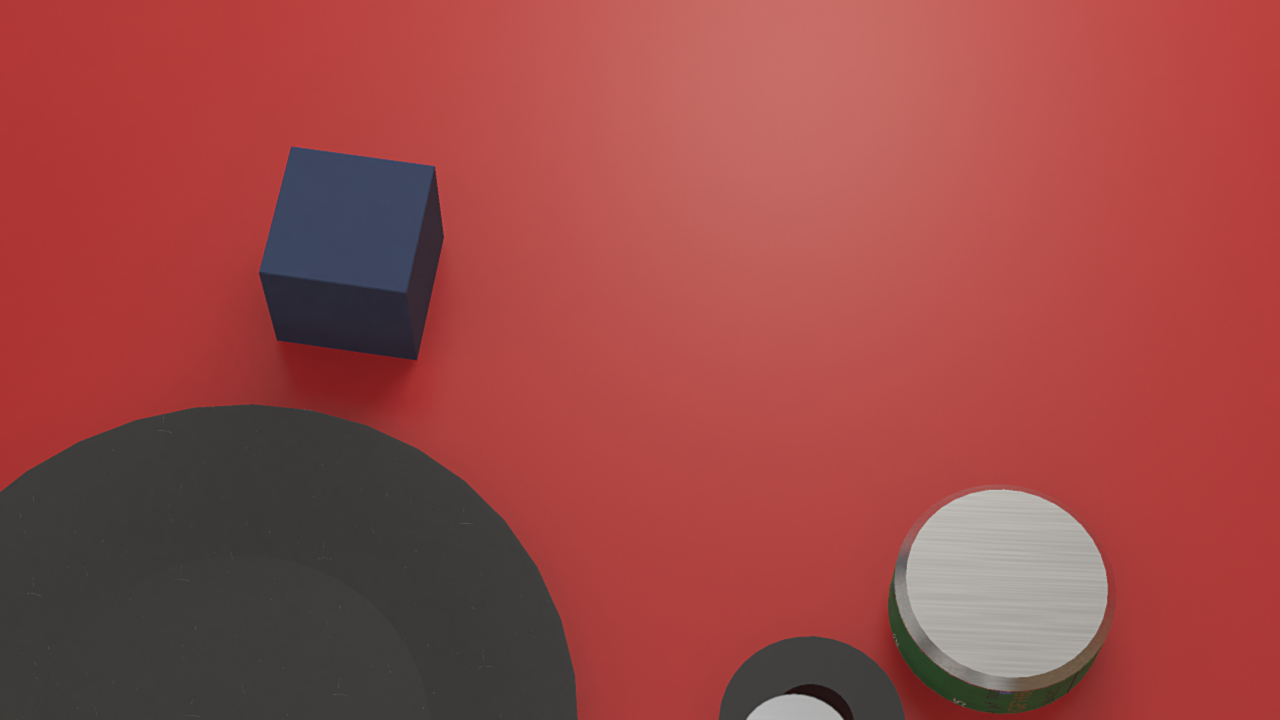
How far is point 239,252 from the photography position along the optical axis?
3.415 feet

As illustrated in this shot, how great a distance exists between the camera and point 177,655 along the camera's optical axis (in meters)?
0.956

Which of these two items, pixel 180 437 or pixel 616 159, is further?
pixel 616 159

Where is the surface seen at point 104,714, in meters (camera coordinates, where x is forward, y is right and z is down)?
(0.944, -0.206, 0.136)

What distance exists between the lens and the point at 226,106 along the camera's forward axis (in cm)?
107.4

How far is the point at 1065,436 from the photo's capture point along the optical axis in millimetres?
1006

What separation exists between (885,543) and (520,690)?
0.160 metres

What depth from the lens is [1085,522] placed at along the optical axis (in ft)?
3.131

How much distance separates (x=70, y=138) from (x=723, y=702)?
0.382 meters

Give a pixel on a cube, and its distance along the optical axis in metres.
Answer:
(353, 253), 0.973 metres

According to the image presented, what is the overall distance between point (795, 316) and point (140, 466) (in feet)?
0.904

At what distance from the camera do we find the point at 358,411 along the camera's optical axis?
100.8cm

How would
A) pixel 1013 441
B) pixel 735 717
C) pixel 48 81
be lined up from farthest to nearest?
pixel 48 81, pixel 1013 441, pixel 735 717

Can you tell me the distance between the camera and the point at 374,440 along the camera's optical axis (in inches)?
38.43

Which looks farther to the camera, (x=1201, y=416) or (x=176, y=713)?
(x=1201, y=416)

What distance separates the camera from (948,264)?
1041 mm

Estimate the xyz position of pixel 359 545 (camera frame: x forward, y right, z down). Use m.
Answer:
(0.972, -0.111, 0.073)

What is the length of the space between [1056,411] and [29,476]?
414 mm
